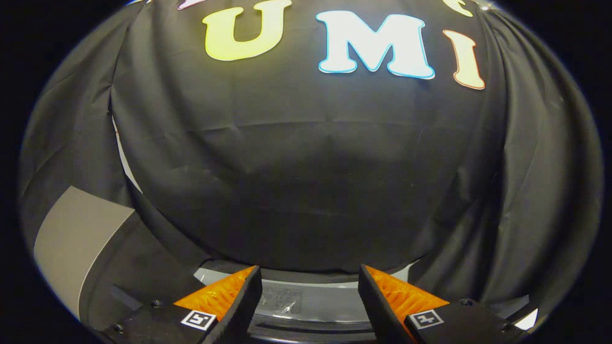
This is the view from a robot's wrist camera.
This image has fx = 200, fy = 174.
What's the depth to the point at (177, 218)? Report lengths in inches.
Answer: 32.6 inches
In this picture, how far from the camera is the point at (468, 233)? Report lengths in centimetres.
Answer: 66.3 centimetres
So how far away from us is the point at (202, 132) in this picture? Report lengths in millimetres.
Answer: 660 millimetres
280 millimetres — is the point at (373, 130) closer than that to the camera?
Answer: No
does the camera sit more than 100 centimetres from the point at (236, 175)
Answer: No
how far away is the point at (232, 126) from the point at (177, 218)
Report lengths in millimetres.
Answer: 606 millimetres
